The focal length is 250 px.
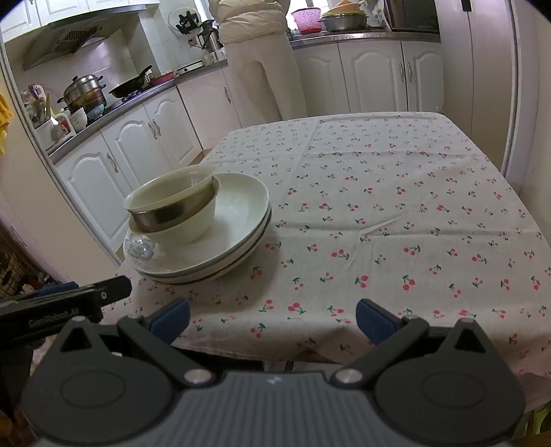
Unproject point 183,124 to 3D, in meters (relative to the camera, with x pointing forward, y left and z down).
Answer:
(1.625, 0.642, -0.823)

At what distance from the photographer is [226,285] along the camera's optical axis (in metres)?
0.239

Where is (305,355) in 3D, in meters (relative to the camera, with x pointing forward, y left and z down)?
(0.166, -0.022, 0.079)

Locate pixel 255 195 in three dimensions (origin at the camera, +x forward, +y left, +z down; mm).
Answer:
(275, 20, -49)

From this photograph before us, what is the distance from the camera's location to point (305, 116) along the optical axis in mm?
1426

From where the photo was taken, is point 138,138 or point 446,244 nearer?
point 446,244

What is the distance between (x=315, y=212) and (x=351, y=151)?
161 millimetres

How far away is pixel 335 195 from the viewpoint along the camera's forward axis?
302mm

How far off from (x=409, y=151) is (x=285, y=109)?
1.220 m

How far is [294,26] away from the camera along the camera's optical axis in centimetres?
134.7

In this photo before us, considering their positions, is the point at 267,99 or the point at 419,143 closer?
the point at 419,143

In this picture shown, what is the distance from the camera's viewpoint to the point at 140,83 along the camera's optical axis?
132.3cm

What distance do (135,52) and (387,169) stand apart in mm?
2152

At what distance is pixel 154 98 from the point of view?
1335mm

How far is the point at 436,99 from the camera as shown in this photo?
1132mm

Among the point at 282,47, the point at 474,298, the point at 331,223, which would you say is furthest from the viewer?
the point at 282,47

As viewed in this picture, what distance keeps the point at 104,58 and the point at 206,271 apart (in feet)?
6.975

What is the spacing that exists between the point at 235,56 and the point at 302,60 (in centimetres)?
38.3

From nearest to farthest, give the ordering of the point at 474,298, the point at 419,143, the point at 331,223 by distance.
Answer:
the point at 474,298, the point at 331,223, the point at 419,143

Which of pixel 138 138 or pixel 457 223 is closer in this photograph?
pixel 457 223

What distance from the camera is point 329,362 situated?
16.2 centimetres

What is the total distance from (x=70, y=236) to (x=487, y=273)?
1078 millimetres

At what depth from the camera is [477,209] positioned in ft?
0.738
